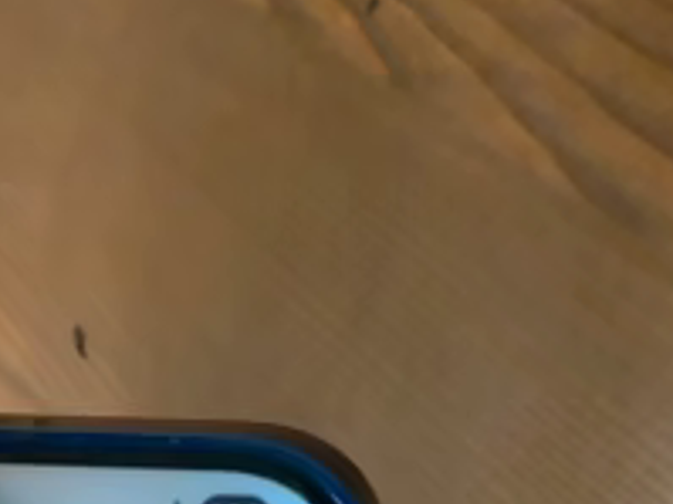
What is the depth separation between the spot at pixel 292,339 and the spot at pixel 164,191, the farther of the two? Approximately 5.3 cm.
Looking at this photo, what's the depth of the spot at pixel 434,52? Approximately 31.2 cm.
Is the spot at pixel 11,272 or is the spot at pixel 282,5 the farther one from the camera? The spot at pixel 11,272.
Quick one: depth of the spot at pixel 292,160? Approximately 35.3 cm.
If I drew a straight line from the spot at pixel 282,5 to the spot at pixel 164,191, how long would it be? Approximately 8.3 cm.
